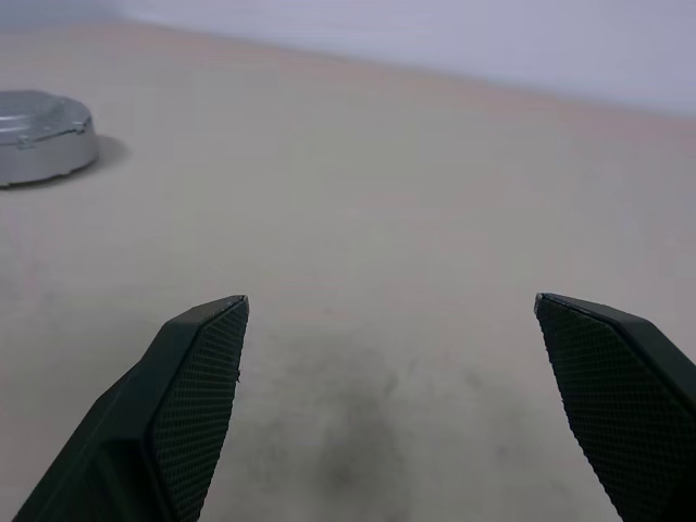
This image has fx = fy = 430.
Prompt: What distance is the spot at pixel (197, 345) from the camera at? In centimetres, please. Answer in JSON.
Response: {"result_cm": 7.4}

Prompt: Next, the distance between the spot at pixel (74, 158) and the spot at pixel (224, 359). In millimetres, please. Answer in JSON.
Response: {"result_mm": 239}

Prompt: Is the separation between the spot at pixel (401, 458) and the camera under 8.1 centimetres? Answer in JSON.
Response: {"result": false}

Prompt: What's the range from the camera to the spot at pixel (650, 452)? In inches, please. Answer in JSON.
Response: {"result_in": 2.6}

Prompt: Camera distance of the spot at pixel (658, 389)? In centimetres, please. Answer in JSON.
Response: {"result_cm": 6.5}

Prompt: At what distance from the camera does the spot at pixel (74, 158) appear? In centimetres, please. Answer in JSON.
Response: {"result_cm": 26.2}

